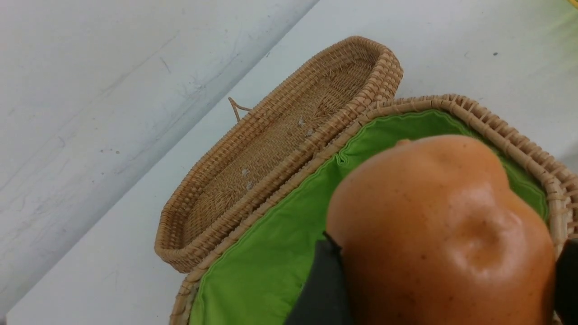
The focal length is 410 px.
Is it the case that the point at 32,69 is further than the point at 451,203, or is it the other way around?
the point at 32,69

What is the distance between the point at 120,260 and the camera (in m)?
0.506

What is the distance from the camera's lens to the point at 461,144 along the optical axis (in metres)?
0.103

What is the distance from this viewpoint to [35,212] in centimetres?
55.7

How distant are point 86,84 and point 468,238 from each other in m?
0.495

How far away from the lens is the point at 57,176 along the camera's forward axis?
0.538 metres

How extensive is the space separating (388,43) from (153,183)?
341 millimetres

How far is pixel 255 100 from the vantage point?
0.511 m

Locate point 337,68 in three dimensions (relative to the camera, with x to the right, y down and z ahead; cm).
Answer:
(4.3, -9.5, 39.2)

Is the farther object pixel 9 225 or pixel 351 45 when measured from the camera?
pixel 9 225

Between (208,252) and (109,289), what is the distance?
27.3 cm

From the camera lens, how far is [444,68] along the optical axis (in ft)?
1.327

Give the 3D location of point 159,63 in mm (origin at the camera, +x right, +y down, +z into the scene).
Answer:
(-164, -128, 506)

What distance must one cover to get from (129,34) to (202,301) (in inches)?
13.46

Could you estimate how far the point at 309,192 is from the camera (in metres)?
0.259

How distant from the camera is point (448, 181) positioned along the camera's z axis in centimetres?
9.3

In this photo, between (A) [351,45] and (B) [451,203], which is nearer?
(B) [451,203]

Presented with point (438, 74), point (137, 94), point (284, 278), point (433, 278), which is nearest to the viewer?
point (433, 278)

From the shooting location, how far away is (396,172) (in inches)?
3.84

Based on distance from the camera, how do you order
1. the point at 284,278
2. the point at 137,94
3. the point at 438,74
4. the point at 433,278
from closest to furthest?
the point at 433,278 < the point at 284,278 < the point at 438,74 < the point at 137,94

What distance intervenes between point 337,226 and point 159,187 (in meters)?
0.463

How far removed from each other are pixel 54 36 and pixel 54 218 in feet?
0.872

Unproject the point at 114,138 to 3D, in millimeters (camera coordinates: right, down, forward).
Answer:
(-235, -38, 542)
